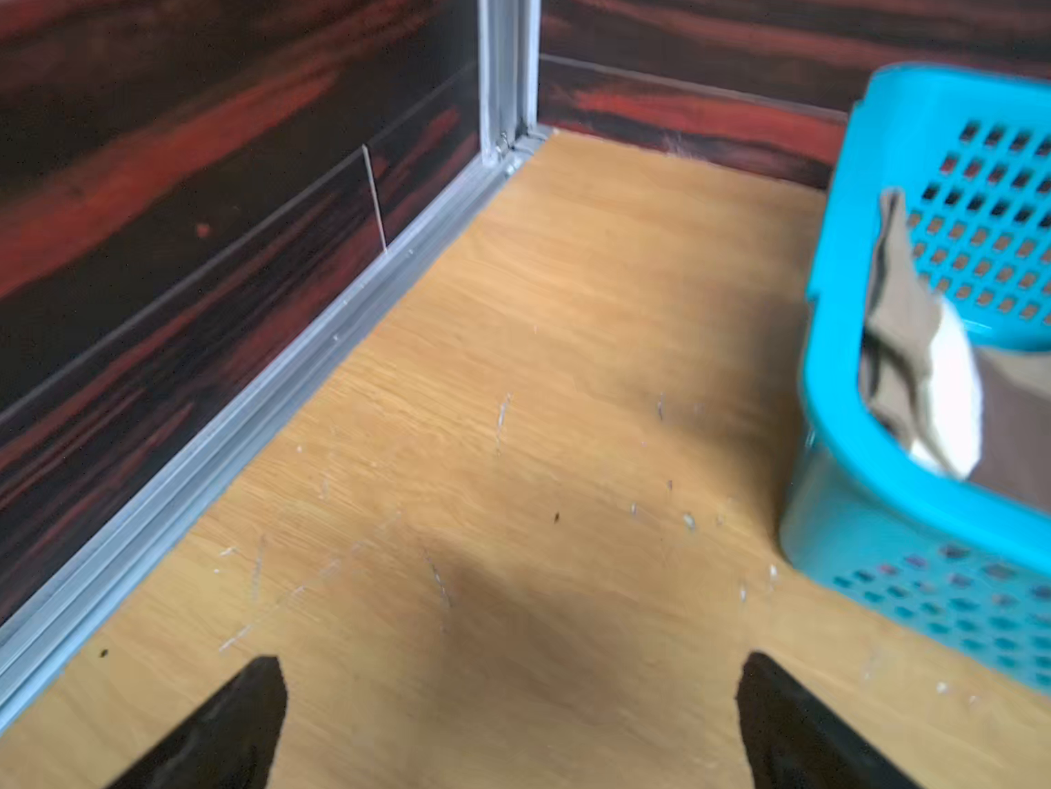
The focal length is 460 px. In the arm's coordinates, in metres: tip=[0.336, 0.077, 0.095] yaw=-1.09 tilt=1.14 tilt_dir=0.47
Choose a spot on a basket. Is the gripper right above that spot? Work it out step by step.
Basket: at (827, 317)
Spot straight below the gripper: (489, 727)
Offset right in the image: about 0.099 m
Offset up in the image: about 0.085 m
Image right, in the arm's axes = (cos(yaw), sin(yaw)) = (cos(-1.09), sin(-1.09)) = (0.462, -0.887)
Image up, in the arm's axes = (-sin(yaw), cos(yaw)) = (0.887, 0.462)
Move = offset right * image right + offset up * image up = 0.099 * (0.462, -0.887) + 0.085 * (0.887, 0.462) = (0.121, -0.049) m
New position = tip + move = (0.336, 0.077) + (0.121, -0.049) = (0.457, 0.028) m
Length of the move = sqrt(0.121^2 + (-0.049)^2) = 0.131 m
Lined up (within 0.02 m)? 0.131 >= 0.02, so no
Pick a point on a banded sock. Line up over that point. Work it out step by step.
Banded sock: at (1034, 437)
Spot straight below the gripper: (489, 727)
Offset right in the image: about 0.236 m
Offset up in the image: about 0.094 m
Image right, in the arm's axes = (cos(yaw), sin(yaw)) = (cos(-1.09), sin(-1.09)) = (0.462, -0.887)
Image up, in the arm's axes = (-sin(yaw), cos(yaw)) = (0.887, 0.462)
Move = offset right * image right + offset up * image up = 0.236 * (0.462, -0.887) + 0.094 * (0.887, 0.462) = (0.192, -0.166) m
New position = tip + move = (0.336, 0.077) + (0.192, -0.166) = (0.528, -0.089) m
Length of the move = sqrt(0.192^2 + (-0.166)^2) = 0.254 m
Lined up before the move (within 0.02 m)? 0.254 >= 0.02, so no
